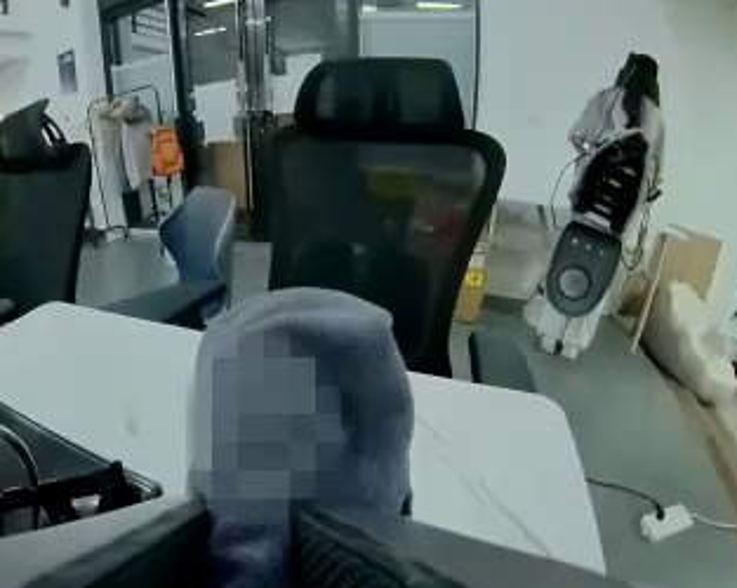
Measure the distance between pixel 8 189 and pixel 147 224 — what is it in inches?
123.09

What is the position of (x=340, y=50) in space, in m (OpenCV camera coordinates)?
(-0.117, -1.903, 2.561)

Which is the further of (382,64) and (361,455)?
(382,64)

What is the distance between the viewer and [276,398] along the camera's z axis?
9.5 centimetres

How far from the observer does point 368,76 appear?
713mm

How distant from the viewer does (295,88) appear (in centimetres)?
272.3

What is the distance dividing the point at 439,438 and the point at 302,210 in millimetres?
635

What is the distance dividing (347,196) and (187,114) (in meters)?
3.047

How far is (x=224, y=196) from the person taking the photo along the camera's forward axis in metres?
1.069

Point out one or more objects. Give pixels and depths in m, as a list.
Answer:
- cloth (300,419): 0.095 m

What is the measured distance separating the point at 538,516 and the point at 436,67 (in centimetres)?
75.0

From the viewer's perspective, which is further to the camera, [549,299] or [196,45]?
[196,45]

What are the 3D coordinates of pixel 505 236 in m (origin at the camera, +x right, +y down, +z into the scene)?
(0.922, -0.386, 2.460)

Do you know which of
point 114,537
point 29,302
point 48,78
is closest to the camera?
point 114,537

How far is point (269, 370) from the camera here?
98 millimetres

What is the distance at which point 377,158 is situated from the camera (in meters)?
0.750

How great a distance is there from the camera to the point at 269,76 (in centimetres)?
269.5

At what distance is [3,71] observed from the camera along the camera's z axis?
8.117 ft
